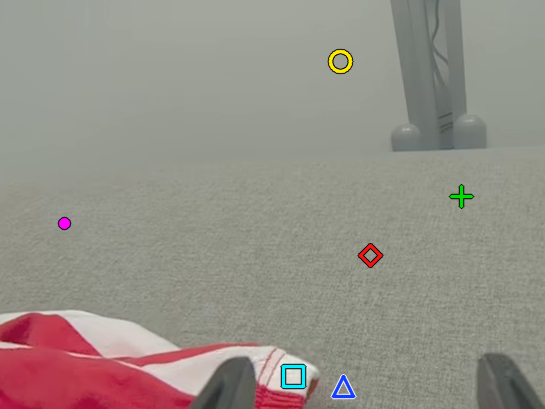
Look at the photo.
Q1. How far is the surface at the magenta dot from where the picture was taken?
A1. 0.42 metres

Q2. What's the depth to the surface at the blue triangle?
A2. 0.21 metres

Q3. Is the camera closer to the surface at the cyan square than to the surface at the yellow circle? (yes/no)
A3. yes

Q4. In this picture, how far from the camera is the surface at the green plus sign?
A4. 0.32 metres

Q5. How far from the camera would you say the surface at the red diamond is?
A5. 0.28 metres

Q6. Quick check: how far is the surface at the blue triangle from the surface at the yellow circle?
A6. 0.53 metres

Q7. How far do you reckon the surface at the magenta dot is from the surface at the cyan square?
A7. 0.29 metres

